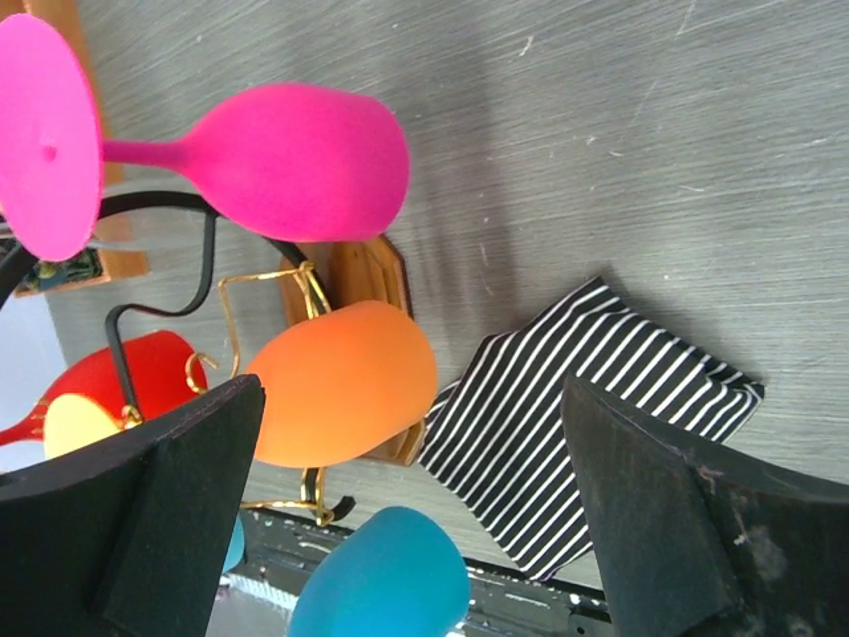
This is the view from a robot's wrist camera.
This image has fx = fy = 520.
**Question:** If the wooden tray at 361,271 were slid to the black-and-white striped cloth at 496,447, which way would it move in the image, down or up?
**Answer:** Down.

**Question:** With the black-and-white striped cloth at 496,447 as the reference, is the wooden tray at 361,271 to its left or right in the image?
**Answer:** Left.

